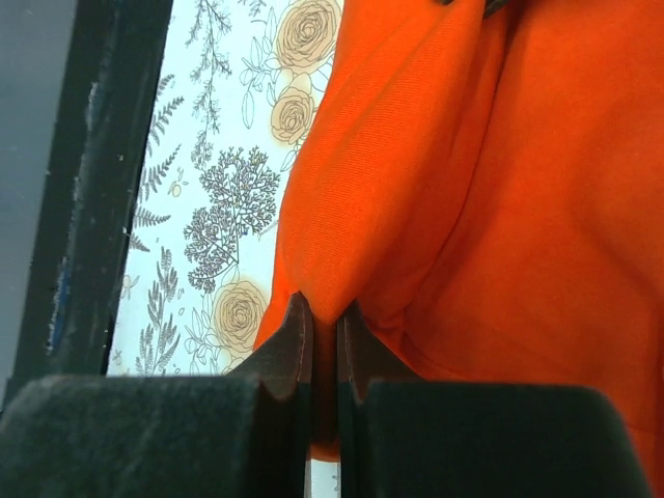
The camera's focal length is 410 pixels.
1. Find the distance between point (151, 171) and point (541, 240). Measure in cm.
Approximately 23 centimetres.
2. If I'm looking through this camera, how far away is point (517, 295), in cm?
Its depth is about 14 centimetres.
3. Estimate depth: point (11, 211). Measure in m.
The camera is 0.36 metres from point (11, 211).
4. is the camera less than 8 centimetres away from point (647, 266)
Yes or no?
No.
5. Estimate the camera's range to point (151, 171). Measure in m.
Maybe 0.26 metres.
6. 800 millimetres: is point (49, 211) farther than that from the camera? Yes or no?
No.
